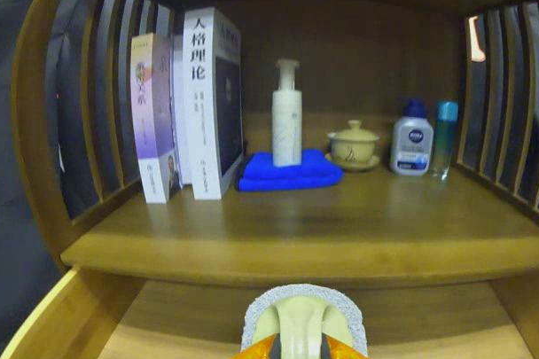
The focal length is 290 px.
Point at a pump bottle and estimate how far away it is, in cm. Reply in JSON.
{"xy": [285, 114], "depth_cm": 37.0}
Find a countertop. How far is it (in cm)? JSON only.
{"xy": [347, 234], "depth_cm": 26.1}
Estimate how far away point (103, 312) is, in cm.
24.0
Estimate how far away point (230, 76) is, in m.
0.337
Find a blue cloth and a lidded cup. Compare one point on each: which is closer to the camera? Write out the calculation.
Blue cloth: at (289, 171), depth ~ 35.7 cm
Lidded cup: at (355, 145), depth ~ 39.9 cm
Depths: 35.7 < 39.9
Closer to the camera: blue cloth
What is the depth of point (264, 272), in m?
0.209
